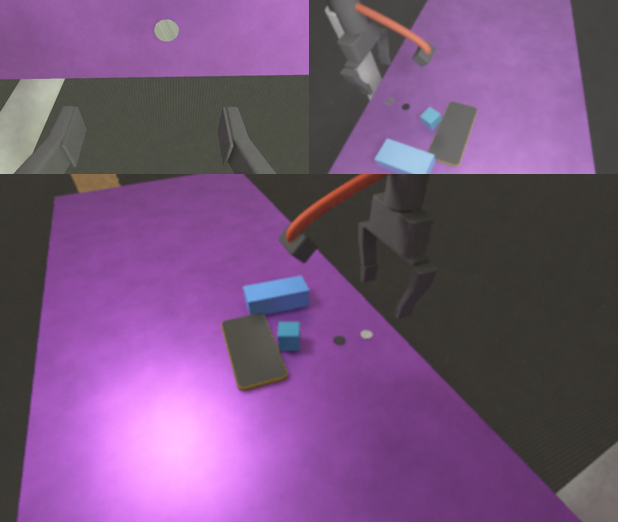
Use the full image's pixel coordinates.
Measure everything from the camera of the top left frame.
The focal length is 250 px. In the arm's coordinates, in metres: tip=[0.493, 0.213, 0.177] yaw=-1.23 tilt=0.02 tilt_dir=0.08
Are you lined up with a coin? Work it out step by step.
Coin: pixel (166, 30)
Where the gripper would land: (155, 45)
Error right in the image ≈ 0.009 m
Error up in the image ≈ 0.016 m
Image right, in the arm's axes = (cos(yaw), sin(yaw)) = (cos(-1.23), sin(-1.23)) = (0.334, -0.942)
Image up, in the arm's axes = (-sin(yaw), cos(yaw)) = (0.942, 0.334)
Move = error right * image right + error up * image up = 0.009 * (0.334, -0.942) + 0.016 * (0.942, 0.334) = (0.018, -0.003) m
Target = tip + move = (0.493, 0.213) + (0.018, -0.003) = (0.511, 0.210) m
Distance to move = sqrt(0.018^2 + (-0.003)^2) = 0.018 m
Lined up (within 0.02 m)? 0.018 < 0.02, so yes
